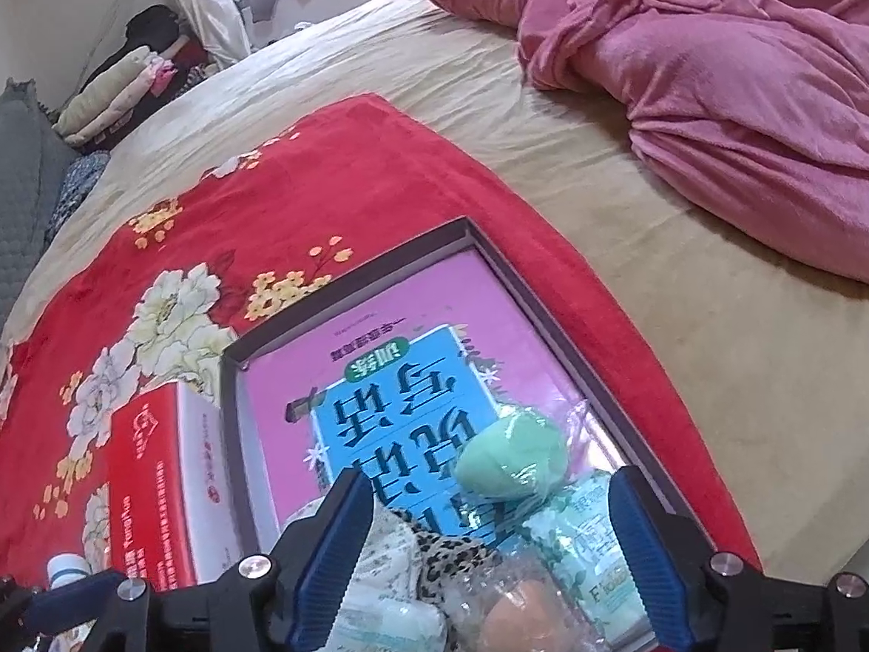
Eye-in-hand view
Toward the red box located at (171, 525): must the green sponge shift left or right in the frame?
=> left
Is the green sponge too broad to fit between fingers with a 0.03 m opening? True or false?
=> true
